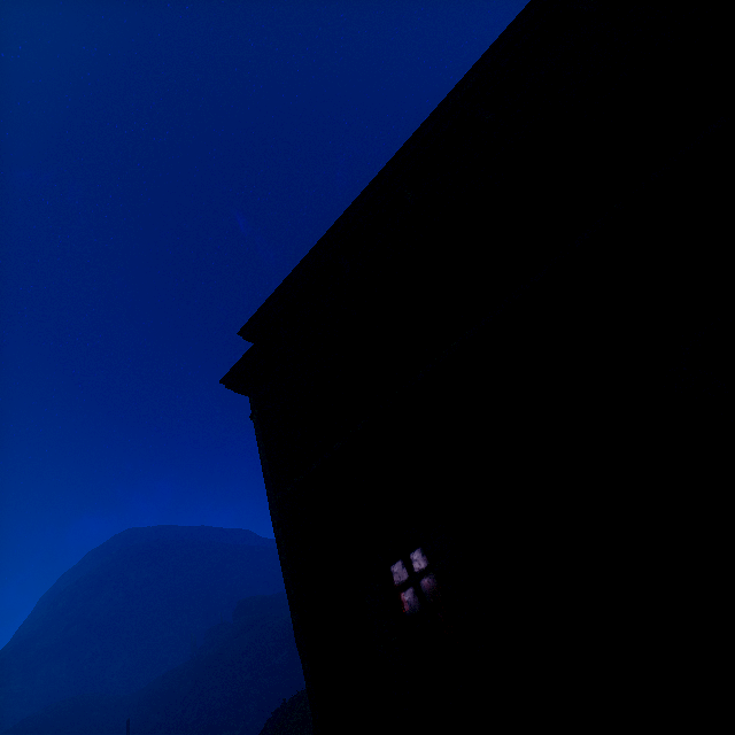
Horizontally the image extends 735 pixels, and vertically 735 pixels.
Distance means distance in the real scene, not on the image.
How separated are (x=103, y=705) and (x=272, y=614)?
92.8ft

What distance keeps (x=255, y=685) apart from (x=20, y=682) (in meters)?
57.1

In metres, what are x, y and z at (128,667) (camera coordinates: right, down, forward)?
(-45.81, 57.46, 70.31)

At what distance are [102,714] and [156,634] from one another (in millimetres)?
21883

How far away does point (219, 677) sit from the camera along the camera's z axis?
50094 mm

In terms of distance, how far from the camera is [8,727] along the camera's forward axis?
198 feet

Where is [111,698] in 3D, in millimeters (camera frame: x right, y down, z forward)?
(-40893, 53023, 58812)

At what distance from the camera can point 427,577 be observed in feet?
26.1

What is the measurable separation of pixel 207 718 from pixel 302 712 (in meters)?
40.0

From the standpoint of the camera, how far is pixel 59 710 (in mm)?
55562

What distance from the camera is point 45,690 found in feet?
219

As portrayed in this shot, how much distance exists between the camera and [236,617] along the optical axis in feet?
207

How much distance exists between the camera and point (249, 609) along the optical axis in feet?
205

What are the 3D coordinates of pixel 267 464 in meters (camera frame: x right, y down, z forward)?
(-1.81, 1.75, 6.62)

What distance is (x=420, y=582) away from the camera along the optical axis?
25.0ft

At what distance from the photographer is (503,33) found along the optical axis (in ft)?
19.6
